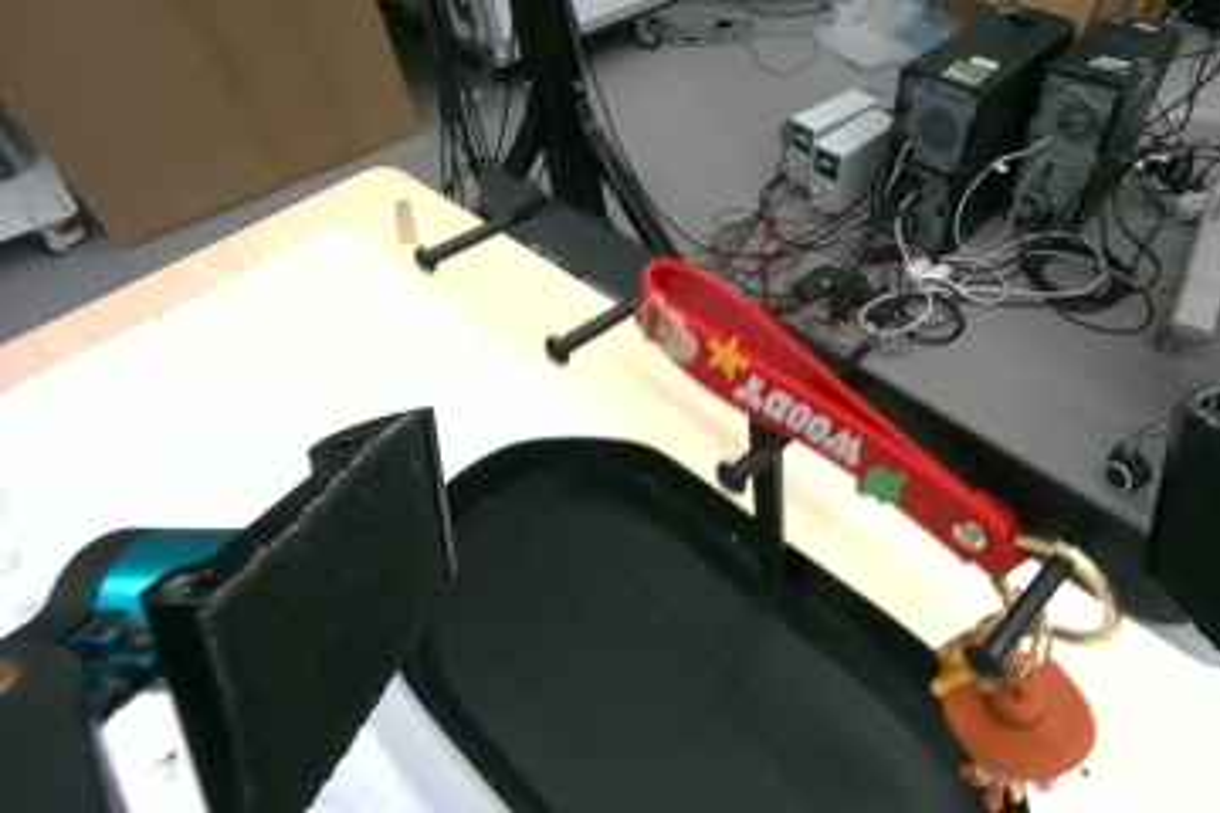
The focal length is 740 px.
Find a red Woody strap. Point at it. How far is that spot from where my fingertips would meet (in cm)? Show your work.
Where the fingertips would meet: at (775, 448), depth ~ 11.2 cm
Red Woody strap: at (716, 333), depth ~ 17.3 cm
Ahead = object depth - fingertip depth = 17.3 - 11.2 = 6.1 cm
Right of the fingertips ~ -0.9 cm
Down from the fingertips ~ -2.3 cm
Straight-line distance = sqrt(ahead**2 + right**2 + down**2) = sqrt(6.1**2 + (-0.9)**2 + (-2.3)**2) = 6.6 cm
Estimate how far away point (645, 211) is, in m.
1.40
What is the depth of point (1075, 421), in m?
1.25
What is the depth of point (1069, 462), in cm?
119.6
